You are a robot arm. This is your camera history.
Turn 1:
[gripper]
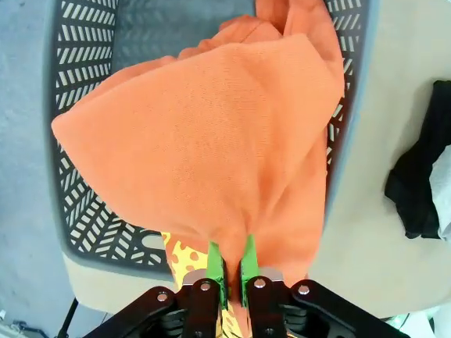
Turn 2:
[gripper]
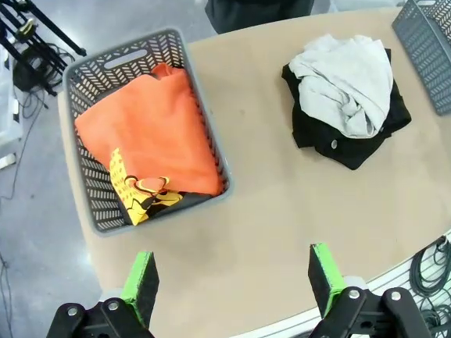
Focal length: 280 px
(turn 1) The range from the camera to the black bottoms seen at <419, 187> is 0.293 m.
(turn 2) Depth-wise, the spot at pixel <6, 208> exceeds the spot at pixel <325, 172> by 0.861 m.
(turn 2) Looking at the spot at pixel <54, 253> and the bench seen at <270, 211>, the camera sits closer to the bench seen at <270, 211>.
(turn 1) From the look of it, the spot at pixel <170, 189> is 0.125 m from the camera.
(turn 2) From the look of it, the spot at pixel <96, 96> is 0.538 m from the camera.
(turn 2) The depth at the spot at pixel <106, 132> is 0.381 m.
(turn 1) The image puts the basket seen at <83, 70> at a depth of 0.212 m.
